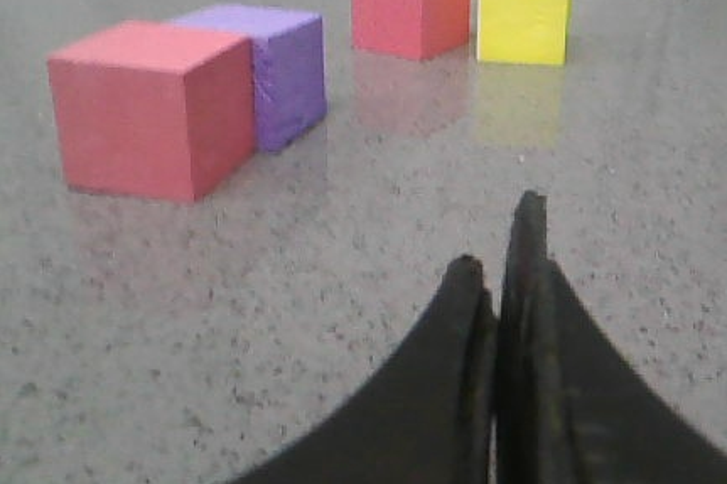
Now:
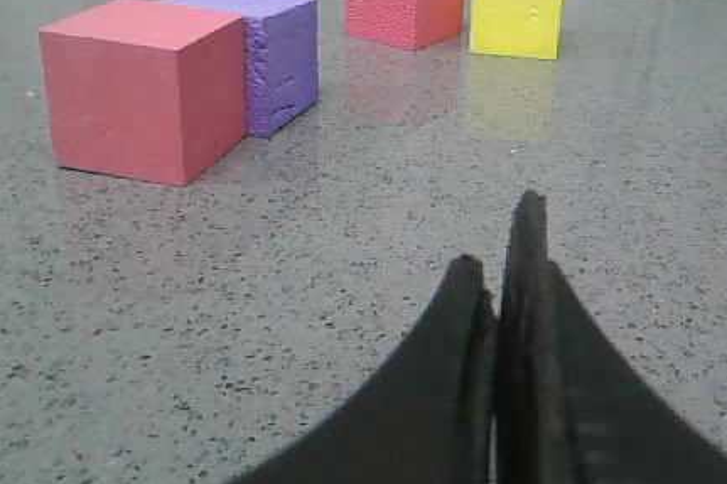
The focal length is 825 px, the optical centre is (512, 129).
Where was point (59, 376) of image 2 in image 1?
[70, 393]
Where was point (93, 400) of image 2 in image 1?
[104, 416]
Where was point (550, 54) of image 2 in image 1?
[558, 61]
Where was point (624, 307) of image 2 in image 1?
[636, 312]
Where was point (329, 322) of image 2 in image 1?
[339, 334]
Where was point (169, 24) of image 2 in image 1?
[175, 42]
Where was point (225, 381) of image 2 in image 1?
[235, 395]
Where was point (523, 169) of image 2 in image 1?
[532, 176]
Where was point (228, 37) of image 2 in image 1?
[234, 57]
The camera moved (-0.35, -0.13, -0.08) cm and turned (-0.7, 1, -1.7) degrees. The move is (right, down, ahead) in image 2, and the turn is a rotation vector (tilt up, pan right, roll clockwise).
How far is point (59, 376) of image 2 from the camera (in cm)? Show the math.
Match in image 1: (70, 393)
Lens distortion: small
Without the rotation = (70, 393) rotated by (0.7, -1, 1.7) degrees = (45, 371)
Parallax in x = 45 - 59 = -14 px
Pixels from centre = 45 - 512 = -467 px
Depth = (focal length × move right - pixels from centre × move ahead) / parallax = (825 × (-0.35) - (-467) × (-0.08)) / (-14) = (-288.75 - 37.36) / (-14) = -326.11 / (-14) = 23.3 cm
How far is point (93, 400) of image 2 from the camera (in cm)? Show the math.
Match in image 1: (104, 416)
Lens distortion: small
Without the rotation = (104, 416) rotated by (0.7, -1, 1.7) degrees = (79, 395)
Parallax in x = 79 - 93 = -14 px
Pixels from centre = 79 - 512 = -433 px
Depth = (focal length × move right - pixels from centre × move ahead) / parallax = (825 × (-0.35) - (-433) × (-0.08)) / (-14) = (-288.75 - 34.64) / (-14) = -323.39 / (-14) = 23.1 cm
